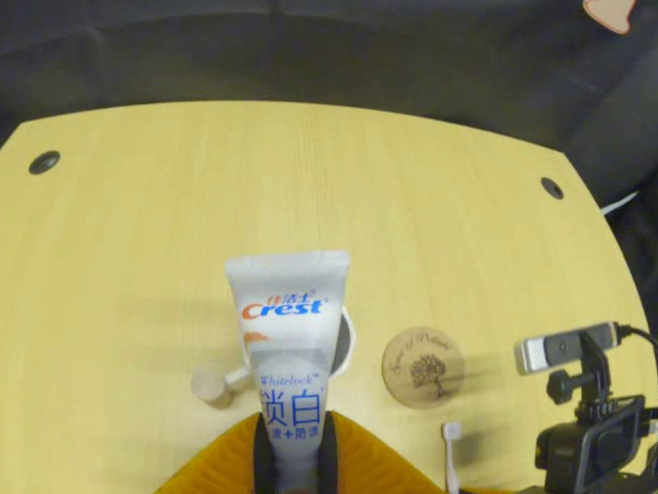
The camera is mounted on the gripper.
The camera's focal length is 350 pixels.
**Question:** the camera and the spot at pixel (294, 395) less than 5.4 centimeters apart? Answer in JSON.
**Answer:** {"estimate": false}

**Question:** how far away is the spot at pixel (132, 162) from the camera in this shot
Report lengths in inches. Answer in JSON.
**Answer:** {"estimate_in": 18.6}

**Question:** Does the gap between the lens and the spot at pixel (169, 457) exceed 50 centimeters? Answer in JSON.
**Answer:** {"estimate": false}

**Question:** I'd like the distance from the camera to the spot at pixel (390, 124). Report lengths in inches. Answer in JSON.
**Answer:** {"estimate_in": 24.9}

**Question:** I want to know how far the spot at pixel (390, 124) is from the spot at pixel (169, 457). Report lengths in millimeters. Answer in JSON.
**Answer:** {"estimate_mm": 686}

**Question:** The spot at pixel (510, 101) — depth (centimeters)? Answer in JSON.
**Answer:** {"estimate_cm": 60.3}

